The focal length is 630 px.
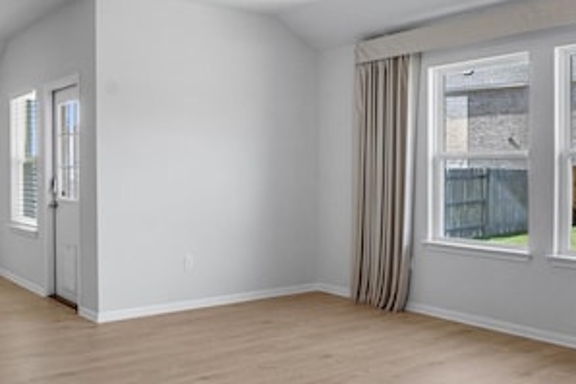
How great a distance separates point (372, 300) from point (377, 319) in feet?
1.61

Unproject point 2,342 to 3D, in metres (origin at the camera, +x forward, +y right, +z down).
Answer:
(4.27, -2.01, 1.06)

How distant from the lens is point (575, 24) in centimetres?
447

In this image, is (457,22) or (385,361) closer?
(385,361)

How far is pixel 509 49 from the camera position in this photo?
4.87m

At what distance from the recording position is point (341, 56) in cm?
607

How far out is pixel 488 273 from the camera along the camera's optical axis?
5037 mm

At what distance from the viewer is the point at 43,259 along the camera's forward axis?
229 inches

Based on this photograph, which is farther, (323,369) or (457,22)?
(457,22)

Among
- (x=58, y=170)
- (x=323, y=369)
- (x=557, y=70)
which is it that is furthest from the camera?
(x=58, y=170)

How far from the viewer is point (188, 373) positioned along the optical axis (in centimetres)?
373

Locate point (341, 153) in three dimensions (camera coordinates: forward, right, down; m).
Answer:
(6.13, 0.48, -0.37)

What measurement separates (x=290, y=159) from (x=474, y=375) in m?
2.85

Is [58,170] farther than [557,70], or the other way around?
[58,170]

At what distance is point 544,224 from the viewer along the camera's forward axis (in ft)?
15.5

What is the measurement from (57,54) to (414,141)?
3.23 metres

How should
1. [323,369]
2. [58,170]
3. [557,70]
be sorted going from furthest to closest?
[58,170] → [557,70] → [323,369]

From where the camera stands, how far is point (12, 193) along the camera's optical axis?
6.69 metres

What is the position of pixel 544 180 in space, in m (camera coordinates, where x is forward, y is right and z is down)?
(4.72, 1.78, -0.09)

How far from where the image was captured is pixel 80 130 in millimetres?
5058

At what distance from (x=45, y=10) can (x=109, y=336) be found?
300 cm

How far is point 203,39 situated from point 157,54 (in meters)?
0.50

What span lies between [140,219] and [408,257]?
7.52ft
